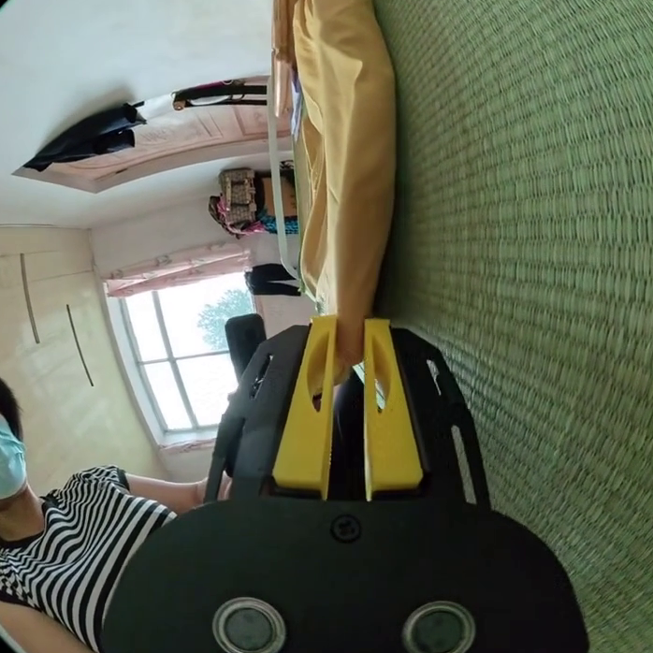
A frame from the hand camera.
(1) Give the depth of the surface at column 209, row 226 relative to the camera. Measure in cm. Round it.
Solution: Estimated at 353 centimetres.
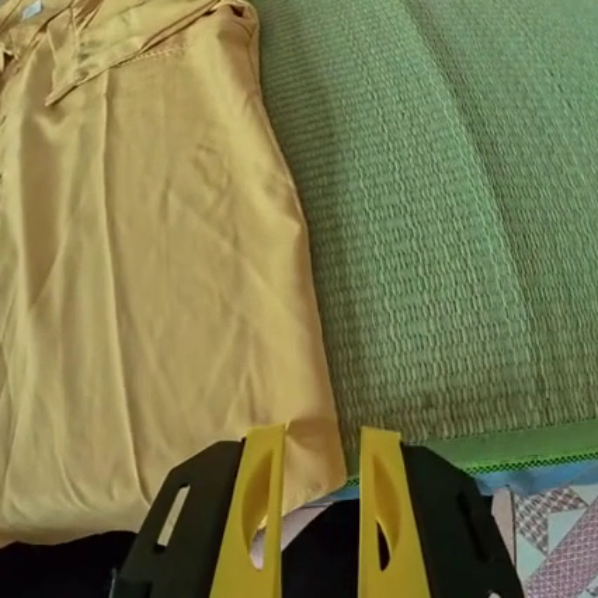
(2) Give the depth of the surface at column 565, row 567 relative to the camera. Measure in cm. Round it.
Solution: Estimated at 71 centimetres.
